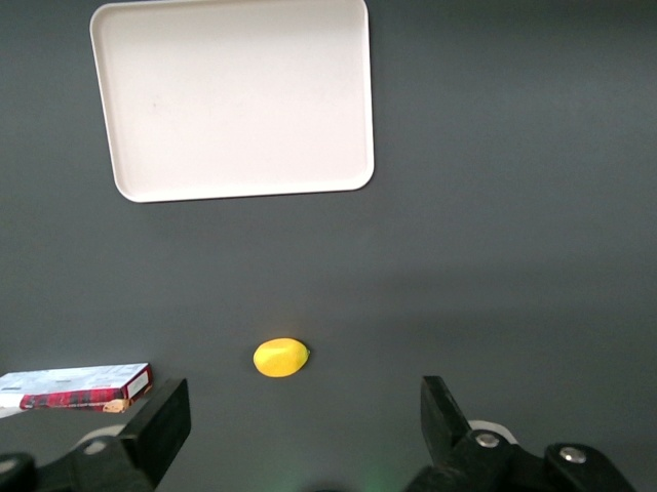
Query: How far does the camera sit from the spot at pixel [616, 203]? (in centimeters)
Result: 58.1
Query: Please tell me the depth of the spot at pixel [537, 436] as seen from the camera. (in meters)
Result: 0.657
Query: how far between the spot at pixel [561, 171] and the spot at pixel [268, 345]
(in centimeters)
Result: 50.7
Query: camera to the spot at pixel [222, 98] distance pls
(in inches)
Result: 22.3
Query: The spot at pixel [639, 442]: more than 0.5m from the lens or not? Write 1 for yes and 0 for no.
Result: 1
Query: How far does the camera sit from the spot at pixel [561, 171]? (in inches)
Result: 22.6
